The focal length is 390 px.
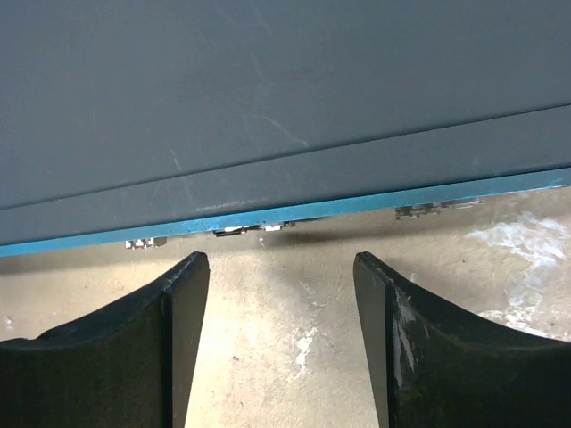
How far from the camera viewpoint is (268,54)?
12.1cm

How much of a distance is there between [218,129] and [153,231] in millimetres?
45

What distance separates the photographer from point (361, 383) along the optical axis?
6.63 inches

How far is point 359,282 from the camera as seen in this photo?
0.138 metres

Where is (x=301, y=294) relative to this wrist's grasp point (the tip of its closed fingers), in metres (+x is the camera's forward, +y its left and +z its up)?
(0.025, -0.009, -0.008)

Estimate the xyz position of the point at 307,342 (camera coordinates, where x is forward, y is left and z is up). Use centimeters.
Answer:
(17.4, -1.0, -5.8)

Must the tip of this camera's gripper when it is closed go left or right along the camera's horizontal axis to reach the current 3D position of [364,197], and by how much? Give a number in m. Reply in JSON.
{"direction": "right", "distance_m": 0.026}

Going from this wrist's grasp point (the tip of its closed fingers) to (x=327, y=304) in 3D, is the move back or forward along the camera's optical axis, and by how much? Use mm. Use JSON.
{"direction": "forward", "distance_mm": 22}

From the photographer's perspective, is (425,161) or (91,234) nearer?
(425,161)

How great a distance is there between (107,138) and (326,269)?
0.102 metres

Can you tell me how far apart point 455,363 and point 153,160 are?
0.380 feet

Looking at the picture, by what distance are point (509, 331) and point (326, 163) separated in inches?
2.61

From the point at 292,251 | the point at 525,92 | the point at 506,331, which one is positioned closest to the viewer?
the point at 506,331

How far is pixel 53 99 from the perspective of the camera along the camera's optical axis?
0.150m

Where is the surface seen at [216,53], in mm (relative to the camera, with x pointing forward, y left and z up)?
(126, 23, 52)

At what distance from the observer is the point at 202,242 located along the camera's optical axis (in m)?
0.185

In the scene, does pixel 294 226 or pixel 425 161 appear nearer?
pixel 425 161

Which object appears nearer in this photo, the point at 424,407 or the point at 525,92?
the point at 424,407

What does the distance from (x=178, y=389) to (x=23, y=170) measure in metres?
0.116

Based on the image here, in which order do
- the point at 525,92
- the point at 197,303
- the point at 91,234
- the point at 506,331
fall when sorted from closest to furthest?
the point at 506,331, the point at 525,92, the point at 197,303, the point at 91,234

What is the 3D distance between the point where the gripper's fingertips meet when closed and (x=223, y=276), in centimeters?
4.6

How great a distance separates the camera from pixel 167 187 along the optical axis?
138 millimetres

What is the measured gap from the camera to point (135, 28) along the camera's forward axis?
0.135 meters

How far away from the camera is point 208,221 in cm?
13.4

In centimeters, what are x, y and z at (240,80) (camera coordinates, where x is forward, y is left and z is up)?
(12.5, 1.5, 4.3)

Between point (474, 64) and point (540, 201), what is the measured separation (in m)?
0.066

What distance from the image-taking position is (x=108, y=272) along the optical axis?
0.206 meters
